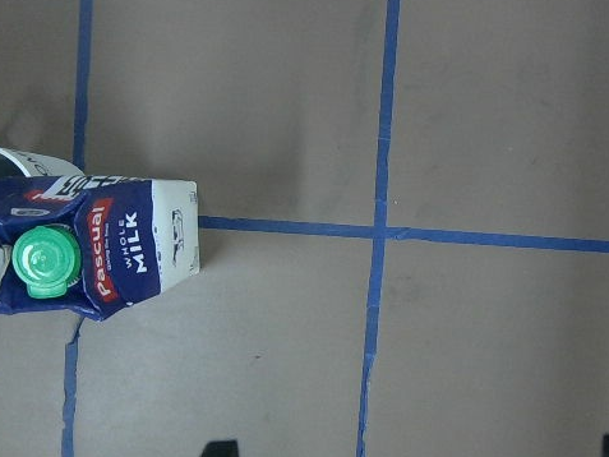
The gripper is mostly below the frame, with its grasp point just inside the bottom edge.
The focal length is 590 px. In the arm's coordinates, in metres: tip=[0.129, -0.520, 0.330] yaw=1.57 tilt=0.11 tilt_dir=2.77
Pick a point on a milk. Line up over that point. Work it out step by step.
Milk: at (83, 255)
Spot straight below the gripper: (373, 304)
Gap right in the picture ≈ -0.165 m
Gap up in the picture ≈ 0.050 m
Picture right, in the arm's axes = (cos(yaw), sin(yaw)) = (cos(1.57), sin(1.57)) = (0.001, 1.000)
Picture up, in the arm's axes = (-sin(yaw), cos(yaw)) = (-1.000, 0.001)
Move = gap right · picture right + gap up · picture up = -0.165 · (0.001, 1.000) + 0.050 · (-1.000, 0.001) = (-0.050, -0.165) m
Target = tip + move = (0.129, -0.520) + (-0.050, -0.165) = (0.079, -0.685) m
Distance to move = √((-0.050)² + (-0.165)²) = 0.172 m
Lined up before the move (within 0.02 m)? 0.172 ≥ 0.02, so no
